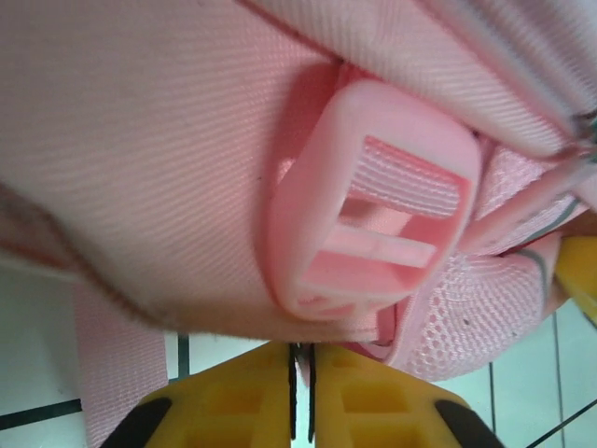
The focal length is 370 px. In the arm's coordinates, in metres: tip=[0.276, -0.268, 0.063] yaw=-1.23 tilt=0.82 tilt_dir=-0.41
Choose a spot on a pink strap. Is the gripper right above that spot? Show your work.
Pink strap: pixel (121, 354)
Spot straight below the gripper: (215, 329)
Gap right in the image ≈ -0.032 m
Gap up in the image ≈ -0.004 m
Image right, in the arm's axes = (cos(yaw), sin(yaw)) = (cos(-1.23), sin(-1.23)) = (0.334, -0.942)
Image up, in the arm's axes = (-sin(yaw), cos(yaw)) = (0.942, 0.334)
Move = gap right × image right + gap up × image up = -0.032 × (0.334, -0.942) + (-0.004) × (0.942, 0.334) = (-0.014, 0.029) m
Goal = tip + move = (0.276, -0.268) + (-0.014, 0.029) = (0.262, -0.239) m
Distance to move = √((-0.014)² + 0.029²) = 0.032 m
Lined up (within 0.02 m)? 0.032 ≥ 0.02, so no
